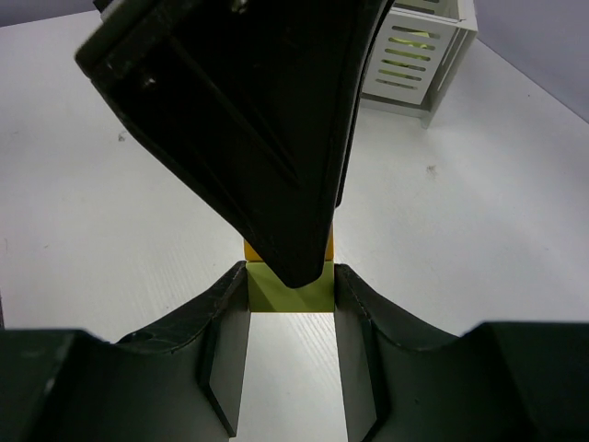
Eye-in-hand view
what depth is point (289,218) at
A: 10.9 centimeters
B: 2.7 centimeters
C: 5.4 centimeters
A
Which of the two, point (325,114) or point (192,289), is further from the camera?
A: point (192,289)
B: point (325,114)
A
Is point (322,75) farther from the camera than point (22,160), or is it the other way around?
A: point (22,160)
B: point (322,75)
A
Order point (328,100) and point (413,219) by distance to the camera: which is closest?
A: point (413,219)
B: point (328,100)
B
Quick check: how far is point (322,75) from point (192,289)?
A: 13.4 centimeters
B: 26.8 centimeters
B
